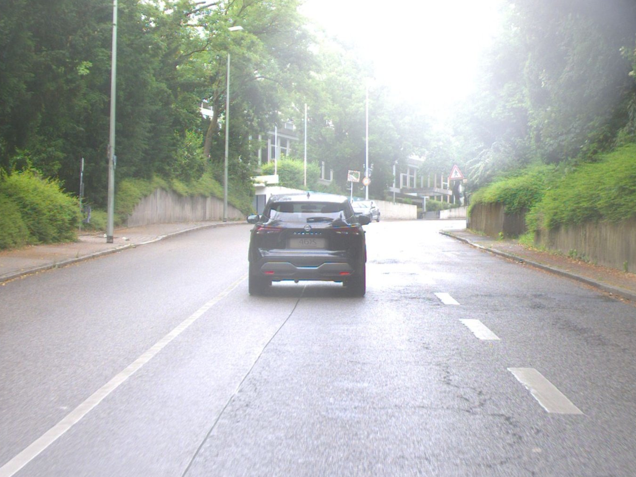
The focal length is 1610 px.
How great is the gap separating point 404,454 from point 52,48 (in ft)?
107

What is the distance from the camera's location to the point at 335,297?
24.1 m

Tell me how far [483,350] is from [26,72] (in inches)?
840

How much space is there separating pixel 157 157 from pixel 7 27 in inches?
1508

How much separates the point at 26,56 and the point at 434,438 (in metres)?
26.1

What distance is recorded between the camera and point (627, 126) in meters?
42.9

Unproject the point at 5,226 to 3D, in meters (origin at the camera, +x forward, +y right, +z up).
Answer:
(38.43, -7.40, 0.30)

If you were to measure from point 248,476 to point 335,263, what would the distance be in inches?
594

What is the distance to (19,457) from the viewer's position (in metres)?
9.51

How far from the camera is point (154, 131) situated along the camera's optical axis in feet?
201

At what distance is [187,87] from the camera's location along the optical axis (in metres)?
71.2

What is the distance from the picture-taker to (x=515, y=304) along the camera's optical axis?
22857 millimetres

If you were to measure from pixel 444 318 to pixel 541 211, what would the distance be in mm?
30325

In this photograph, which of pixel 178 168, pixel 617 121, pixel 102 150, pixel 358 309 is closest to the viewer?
pixel 358 309

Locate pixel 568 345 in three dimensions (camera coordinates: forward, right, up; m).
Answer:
(16.69, 2.61, -1.11)

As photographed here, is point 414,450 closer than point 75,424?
Yes

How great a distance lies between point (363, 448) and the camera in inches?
391

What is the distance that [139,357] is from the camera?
1501 cm

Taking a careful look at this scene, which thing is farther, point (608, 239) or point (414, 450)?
point (608, 239)

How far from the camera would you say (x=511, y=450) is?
972 cm

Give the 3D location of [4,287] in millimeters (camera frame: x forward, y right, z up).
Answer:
(26594, -5144, -789)

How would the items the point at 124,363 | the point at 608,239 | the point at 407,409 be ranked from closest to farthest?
1. the point at 407,409
2. the point at 124,363
3. the point at 608,239
